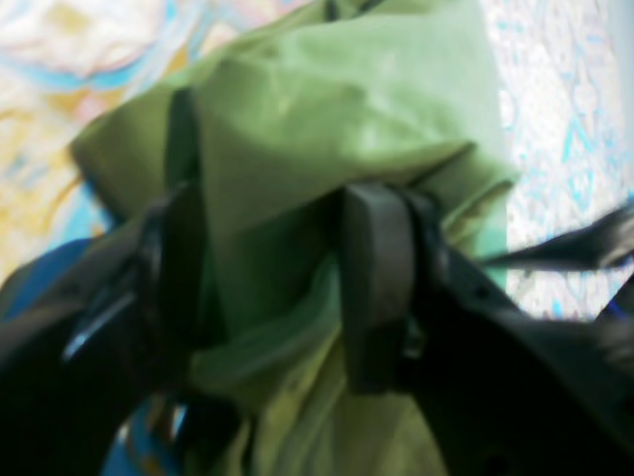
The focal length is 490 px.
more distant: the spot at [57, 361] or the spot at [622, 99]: spot at [622, 99]
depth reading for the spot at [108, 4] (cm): 16.7
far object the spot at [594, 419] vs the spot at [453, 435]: spot at [453, 435]
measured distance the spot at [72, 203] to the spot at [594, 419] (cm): 14.9
